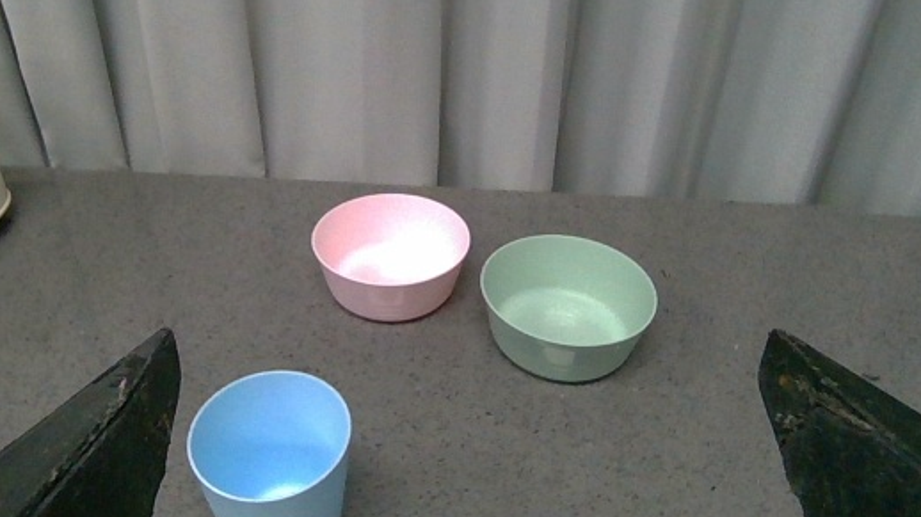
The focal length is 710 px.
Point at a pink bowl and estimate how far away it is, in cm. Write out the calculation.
Location: (390, 251)
Endpoints: (317, 257), (464, 257)
Size in pixels = 464 − 317 = 147 px
True size ≈ 11.3 cm
Distance = focal length × true size ÷ size in pixels = 710 × 11.3 ÷ 147 = 54.6 cm
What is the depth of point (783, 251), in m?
0.599
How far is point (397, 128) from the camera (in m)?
0.660
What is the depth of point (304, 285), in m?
0.558
